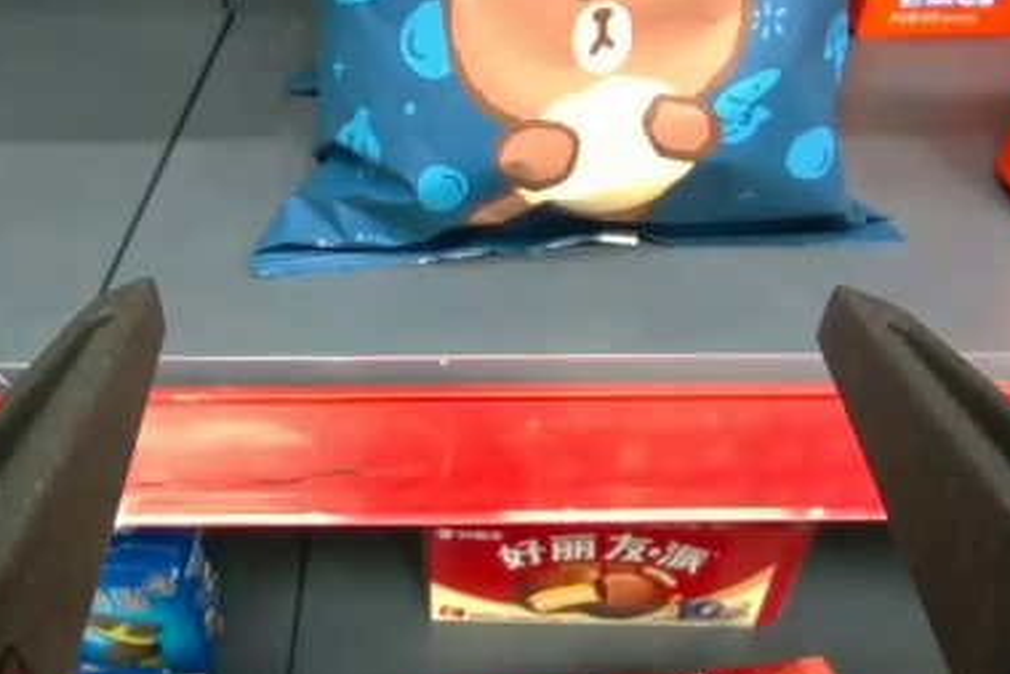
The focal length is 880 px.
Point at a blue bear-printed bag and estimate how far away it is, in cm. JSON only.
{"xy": [579, 59], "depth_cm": 23.8}
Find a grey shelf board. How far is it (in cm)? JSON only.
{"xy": [382, 662], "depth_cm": 54.9}
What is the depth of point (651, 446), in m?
0.240
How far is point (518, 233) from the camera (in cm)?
27.7
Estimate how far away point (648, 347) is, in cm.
24.0
